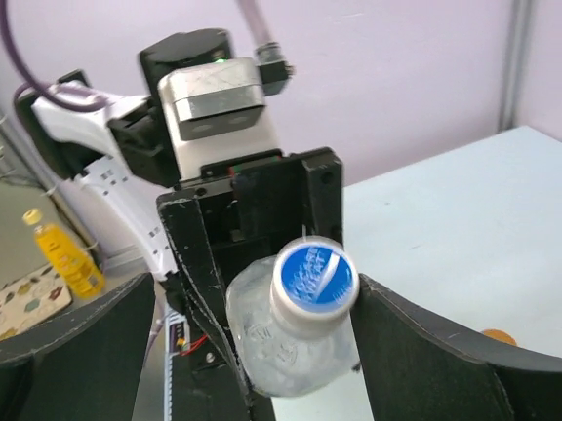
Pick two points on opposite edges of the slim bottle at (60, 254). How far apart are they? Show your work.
Actual size: about 5.8 cm
Edge pixels: (51, 262), (74, 243)
Apparent size = sqrt((74 - 51)^2 + (262 - 243)^2) = 30 px
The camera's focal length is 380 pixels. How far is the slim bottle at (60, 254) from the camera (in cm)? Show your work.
Depth = focal length * actual size / apparent size = 380 * 5.8 / 30 = 73.5 cm
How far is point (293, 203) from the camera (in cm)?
24.5
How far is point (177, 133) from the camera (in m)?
0.216
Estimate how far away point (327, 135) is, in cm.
86.0
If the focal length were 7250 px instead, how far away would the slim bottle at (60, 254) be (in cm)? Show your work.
Depth = focal length * actual size / apparent size = 7250 * 5.8 / 30 = 1401.7 cm
